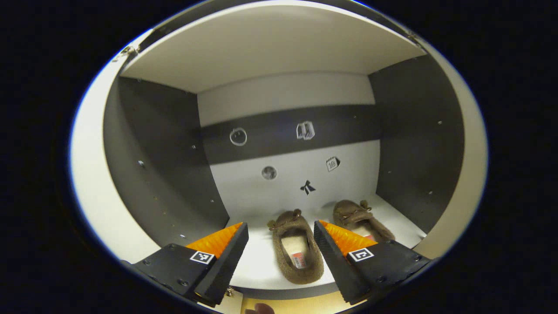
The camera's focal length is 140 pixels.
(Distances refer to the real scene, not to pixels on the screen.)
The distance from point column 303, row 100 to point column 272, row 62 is 13.5 centimetres.
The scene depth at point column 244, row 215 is 39.9 centimetres.
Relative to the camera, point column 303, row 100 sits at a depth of 31.8 centimetres.
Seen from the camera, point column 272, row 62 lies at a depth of 22.5 centimetres.
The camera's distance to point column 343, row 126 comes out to 33.7 centimetres.
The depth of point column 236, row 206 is 38.9 centimetres.
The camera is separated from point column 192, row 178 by 26.7 centimetres.
